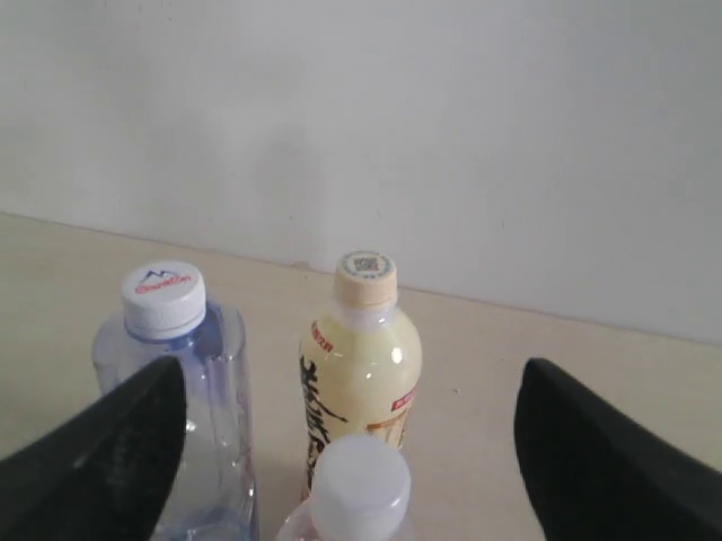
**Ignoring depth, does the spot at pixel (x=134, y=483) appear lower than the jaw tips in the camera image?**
yes

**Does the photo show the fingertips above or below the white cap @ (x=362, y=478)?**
above

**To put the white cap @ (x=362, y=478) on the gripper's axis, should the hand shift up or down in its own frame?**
down

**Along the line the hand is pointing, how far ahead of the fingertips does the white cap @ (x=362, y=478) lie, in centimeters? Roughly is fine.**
4 centimeters

